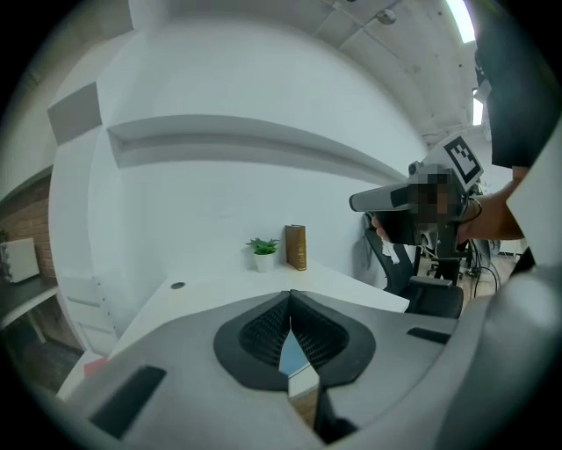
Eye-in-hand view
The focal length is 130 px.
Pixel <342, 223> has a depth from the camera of 37.9 inches.
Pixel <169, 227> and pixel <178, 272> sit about 9.0 inches from each other.
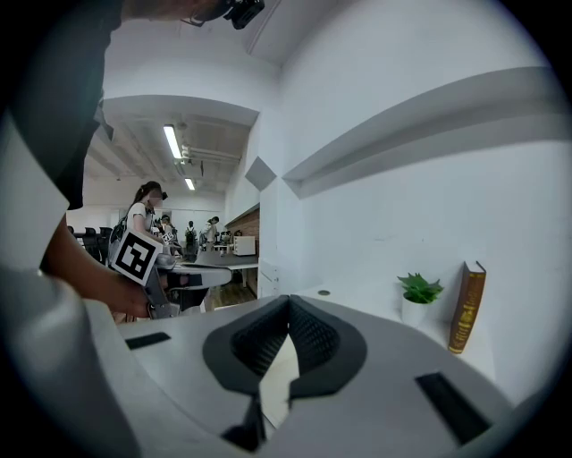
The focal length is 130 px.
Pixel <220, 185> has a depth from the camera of 179.6 inches.
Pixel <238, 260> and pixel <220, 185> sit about 160.1 inches from each other.
